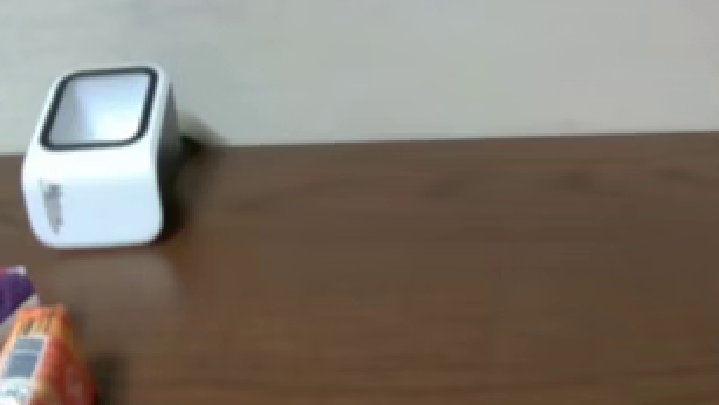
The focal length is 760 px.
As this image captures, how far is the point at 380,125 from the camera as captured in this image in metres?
0.613

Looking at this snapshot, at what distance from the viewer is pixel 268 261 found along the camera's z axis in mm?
467

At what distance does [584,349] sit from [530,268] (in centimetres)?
7.9

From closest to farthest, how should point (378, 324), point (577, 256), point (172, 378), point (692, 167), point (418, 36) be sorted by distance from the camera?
point (172, 378) → point (378, 324) → point (577, 256) → point (692, 167) → point (418, 36)

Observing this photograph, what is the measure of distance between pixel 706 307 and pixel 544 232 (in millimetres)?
109

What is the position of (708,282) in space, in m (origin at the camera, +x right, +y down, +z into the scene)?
(0.189, 0.044, 0.417)

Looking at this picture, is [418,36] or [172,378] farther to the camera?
[418,36]

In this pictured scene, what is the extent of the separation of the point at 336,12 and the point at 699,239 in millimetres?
297

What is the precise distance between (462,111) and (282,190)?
0.158 metres

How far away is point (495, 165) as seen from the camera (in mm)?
564

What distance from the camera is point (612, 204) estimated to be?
0.502 meters

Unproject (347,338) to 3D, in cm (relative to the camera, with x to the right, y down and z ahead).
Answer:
(-0.6, 7.1, 39.4)

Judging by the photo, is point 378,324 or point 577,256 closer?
point 378,324

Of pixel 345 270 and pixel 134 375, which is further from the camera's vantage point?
pixel 345 270

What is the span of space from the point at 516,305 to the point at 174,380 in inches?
7.24

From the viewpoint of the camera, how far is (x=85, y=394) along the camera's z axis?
0.337m

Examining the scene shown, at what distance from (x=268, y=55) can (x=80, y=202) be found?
0.193 metres

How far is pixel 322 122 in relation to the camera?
0.616m

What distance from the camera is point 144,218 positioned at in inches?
19.03

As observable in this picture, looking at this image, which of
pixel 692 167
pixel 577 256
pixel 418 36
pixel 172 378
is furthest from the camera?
pixel 418 36

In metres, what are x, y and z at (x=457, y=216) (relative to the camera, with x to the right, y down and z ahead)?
(0.064, 0.010, 0.503)

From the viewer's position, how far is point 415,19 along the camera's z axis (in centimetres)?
57.3

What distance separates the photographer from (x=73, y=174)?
47.4 centimetres
